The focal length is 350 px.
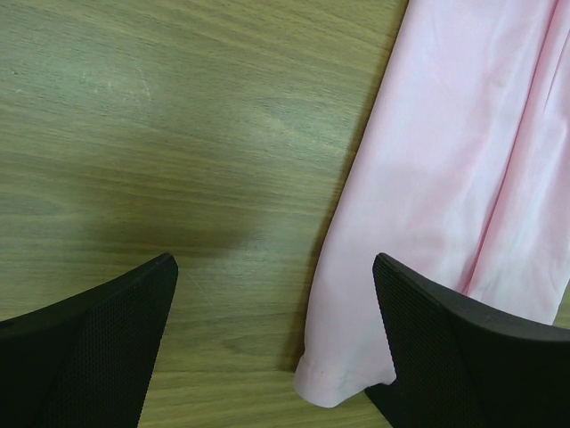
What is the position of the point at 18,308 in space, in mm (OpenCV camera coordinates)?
(-122, 41, 156)

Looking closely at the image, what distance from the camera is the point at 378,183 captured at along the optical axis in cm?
21.7

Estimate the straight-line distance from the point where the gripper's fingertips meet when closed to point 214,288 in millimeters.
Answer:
57

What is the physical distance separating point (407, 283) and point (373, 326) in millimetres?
134

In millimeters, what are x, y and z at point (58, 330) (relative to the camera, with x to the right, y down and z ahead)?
(-50, 24, 75)

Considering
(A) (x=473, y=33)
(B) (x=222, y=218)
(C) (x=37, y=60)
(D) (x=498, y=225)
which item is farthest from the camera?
(D) (x=498, y=225)

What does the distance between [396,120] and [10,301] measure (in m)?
0.222

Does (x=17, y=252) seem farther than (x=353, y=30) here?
No

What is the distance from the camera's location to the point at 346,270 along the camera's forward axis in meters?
0.220

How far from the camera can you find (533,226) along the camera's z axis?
286 millimetres

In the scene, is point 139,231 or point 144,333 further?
point 139,231

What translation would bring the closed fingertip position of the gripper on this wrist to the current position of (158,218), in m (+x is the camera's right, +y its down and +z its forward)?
(-0.057, -0.019, 0.022)

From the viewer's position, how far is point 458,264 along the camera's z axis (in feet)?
0.852

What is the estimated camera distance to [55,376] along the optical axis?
7.3 centimetres

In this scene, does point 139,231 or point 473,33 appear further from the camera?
point 473,33

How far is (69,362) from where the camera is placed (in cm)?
7.8

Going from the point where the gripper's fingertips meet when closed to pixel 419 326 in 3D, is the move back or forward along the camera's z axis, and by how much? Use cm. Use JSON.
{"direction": "back", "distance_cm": 5.1}

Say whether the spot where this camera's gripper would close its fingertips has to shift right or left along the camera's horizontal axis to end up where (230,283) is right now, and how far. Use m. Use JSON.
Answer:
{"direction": "left", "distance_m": 0.025}

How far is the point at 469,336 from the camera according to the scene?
0.234ft

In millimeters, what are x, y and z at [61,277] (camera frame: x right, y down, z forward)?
(-105, 28, 160)

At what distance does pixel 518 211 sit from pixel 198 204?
0.249m

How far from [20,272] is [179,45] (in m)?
0.125

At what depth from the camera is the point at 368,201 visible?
8.55 inches

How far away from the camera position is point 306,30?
18.0 centimetres

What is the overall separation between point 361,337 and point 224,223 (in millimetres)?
117

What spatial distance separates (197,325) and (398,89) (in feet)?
0.591

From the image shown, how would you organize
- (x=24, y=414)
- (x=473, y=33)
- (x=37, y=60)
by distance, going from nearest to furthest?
(x=24, y=414) < (x=37, y=60) < (x=473, y=33)
